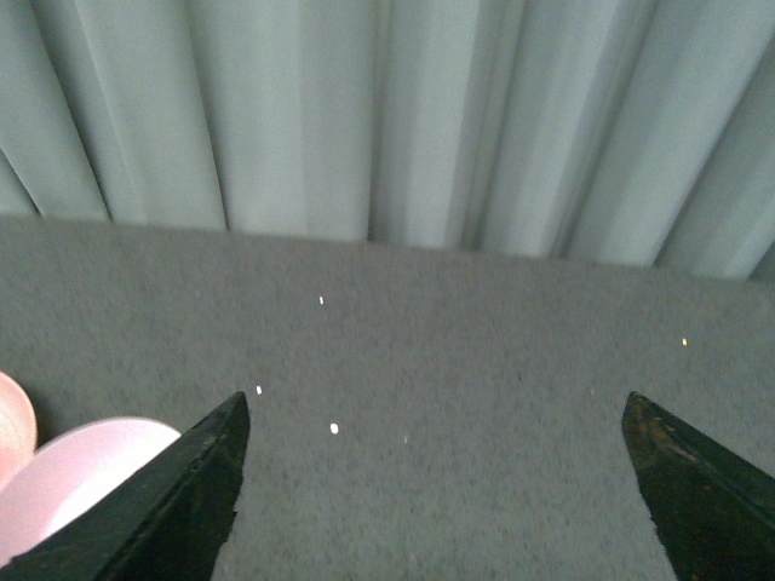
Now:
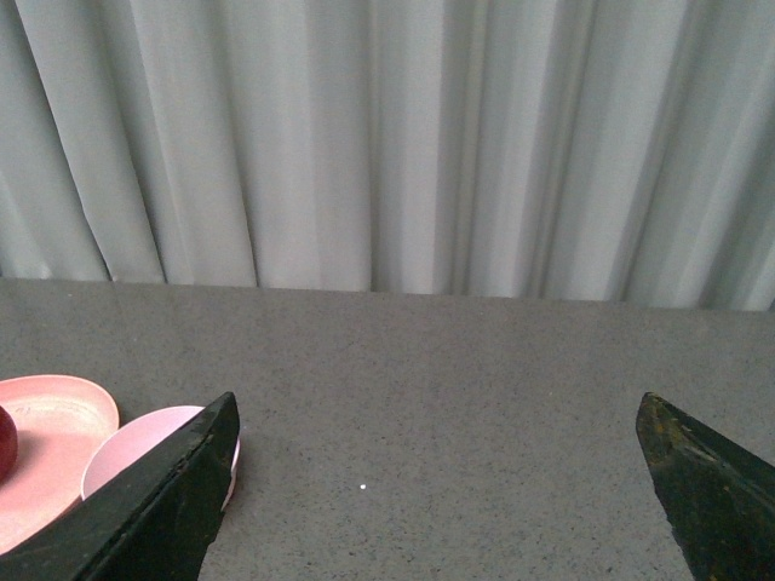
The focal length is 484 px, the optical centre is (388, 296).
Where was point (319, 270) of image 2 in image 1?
[304, 214]
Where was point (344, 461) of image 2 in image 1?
[342, 489]
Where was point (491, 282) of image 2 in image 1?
[513, 238]
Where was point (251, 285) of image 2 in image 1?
[219, 228]
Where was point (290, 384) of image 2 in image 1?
[269, 371]
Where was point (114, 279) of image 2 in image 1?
[42, 212]
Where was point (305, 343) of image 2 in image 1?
[288, 312]
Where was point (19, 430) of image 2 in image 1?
out of view
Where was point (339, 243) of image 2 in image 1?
[331, 182]
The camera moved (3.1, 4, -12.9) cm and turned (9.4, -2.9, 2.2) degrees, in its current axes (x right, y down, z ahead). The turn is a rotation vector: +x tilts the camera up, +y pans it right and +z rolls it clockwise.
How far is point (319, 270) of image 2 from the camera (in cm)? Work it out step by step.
In image 1: (304, 214)
Lens distortion: small
Without the rotation = (304, 214) rotated by (-9.4, 2.9, -2.2) degrees = (329, 297)
Disparity in y = 297 - 270 = 27 px
Pixels from centre = 297 - 296 = 1 px
Depth = (focal length · move down - pixels from centre · move ahead) / disparity = (484 · 4 - 1 · (-12.9)) / 27 = (1936 - (-12.9)) / 27 = 1948.9 / 27 = 72.2 cm
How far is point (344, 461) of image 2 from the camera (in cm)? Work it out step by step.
In image 1: (342, 489)
Lens distortion: small
Without the rotation = (342, 489) rotated by (-9.4, 2.9, -2.2) degrees = (373, 589)
Disparity in y = 589 - 461 = 128 px
Pixels from centre = 589 - 296 = 293 px
Depth = (focal length · move down - pixels from centre · move ahead) / disparity = (484 · 4 - 293 · (-12.9)) / 128 = (1936 - (-3779.7)) / 128 = 5715.7 / 128 = 44.7 cm
